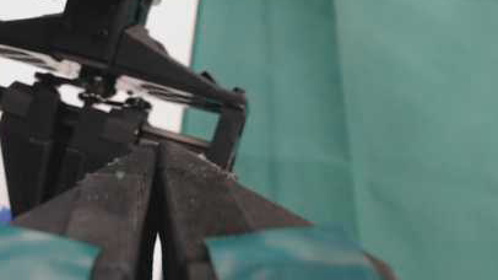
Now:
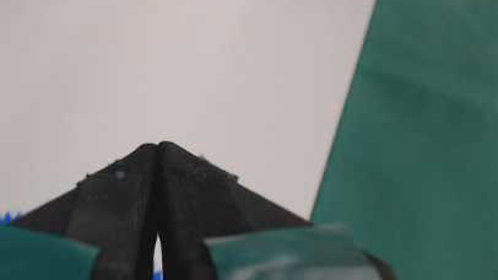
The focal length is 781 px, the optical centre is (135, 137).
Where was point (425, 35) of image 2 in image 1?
hidden
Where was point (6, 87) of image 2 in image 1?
out of view
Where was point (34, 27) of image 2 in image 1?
out of view
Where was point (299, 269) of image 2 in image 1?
on the gripper
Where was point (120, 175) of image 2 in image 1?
on the gripper
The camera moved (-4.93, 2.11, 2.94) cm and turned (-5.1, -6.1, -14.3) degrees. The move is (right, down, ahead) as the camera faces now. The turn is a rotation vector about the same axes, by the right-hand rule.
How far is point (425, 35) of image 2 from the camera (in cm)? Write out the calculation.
Match in image 1: hidden, so can't triangulate
Estimated depth: about 50.0 cm
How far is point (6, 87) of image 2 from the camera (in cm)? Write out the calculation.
Match in image 1: out of view, so can't triangulate
Estimated depth: about 39.9 cm
